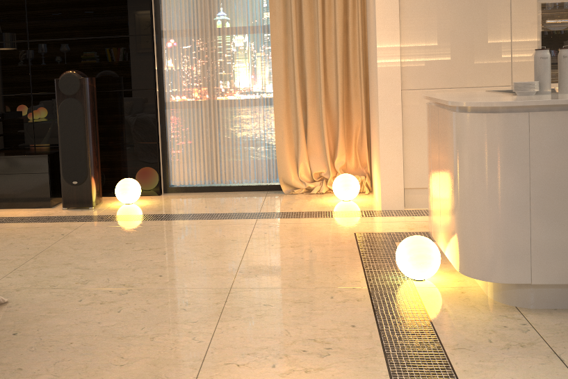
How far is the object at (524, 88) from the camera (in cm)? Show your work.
Edges: (513, 89), (538, 87)
True span ~ 11.9 cm
Span in pixels = sqrt((538 - 513)**2 + (89 - 87)**2) = 25 px
Focal length ~ 620 px
Distance = focal length * true span / span in pixels = 620 * 11.9 / 25 = 295.1 cm
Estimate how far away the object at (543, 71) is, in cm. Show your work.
Edges: (542, 47), (542, 94)
True span ~ 21.8 cm
Span in pixels = 94 - 47 = 47 px
Distance = focal length * true span / span in pixels = 620 * 21.8 / 47 = 287.6 cm
